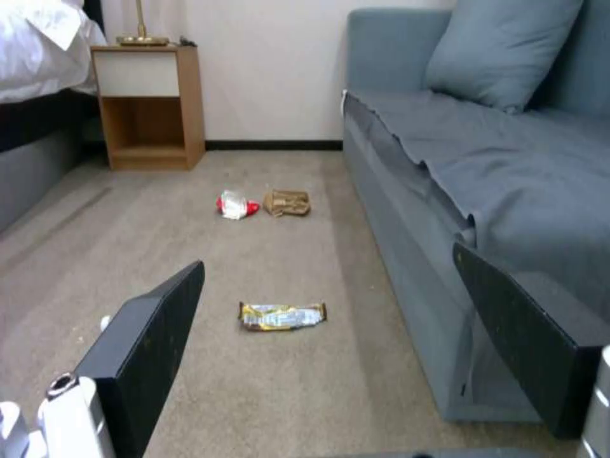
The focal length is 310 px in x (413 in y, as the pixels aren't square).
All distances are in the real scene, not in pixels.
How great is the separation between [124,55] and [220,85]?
0.495m

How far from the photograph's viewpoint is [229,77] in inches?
68.91

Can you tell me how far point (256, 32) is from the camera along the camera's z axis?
1684 millimetres

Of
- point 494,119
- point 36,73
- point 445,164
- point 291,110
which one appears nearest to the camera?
point 445,164

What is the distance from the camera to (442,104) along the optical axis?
1.052 meters

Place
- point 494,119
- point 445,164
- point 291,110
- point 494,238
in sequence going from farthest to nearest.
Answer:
point 291,110 → point 494,119 → point 445,164 → point 494,238

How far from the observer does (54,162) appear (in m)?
1.359

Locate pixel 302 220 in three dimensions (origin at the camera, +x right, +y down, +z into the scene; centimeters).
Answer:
(-0.9, -1.4, 114.1)

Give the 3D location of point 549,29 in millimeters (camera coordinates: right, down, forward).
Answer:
(748, -449, 953)

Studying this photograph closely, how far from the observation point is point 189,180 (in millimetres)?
1459

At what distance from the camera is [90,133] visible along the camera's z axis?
67.27 inches

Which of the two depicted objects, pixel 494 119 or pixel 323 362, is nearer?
pixel 323 362

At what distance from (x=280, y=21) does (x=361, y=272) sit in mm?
1244

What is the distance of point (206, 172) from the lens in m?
1.541

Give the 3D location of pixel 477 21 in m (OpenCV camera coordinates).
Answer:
(0.655, -0.578, 1.180)

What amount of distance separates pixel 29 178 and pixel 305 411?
1280mm

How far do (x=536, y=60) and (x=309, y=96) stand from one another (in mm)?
1089

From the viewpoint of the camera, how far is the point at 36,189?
4.007ft

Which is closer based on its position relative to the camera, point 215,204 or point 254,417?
point 254,417

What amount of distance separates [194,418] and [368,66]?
1.439 m

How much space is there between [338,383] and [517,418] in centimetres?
29.8

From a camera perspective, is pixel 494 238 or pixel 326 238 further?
pixel 326 238

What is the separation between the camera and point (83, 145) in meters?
1.679
